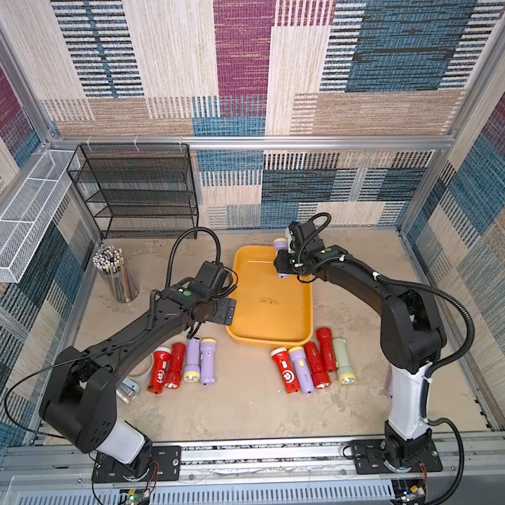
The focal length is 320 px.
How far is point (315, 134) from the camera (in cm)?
96.3
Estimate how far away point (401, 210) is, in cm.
120.4
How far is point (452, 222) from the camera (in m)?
0.986
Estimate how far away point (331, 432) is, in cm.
79.2
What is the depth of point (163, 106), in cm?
88.4
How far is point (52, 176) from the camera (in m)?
0.907
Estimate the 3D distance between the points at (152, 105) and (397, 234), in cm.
97.3
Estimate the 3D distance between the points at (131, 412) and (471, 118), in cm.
122.3
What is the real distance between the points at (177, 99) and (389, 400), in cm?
98.1
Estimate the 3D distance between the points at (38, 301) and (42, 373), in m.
0.208
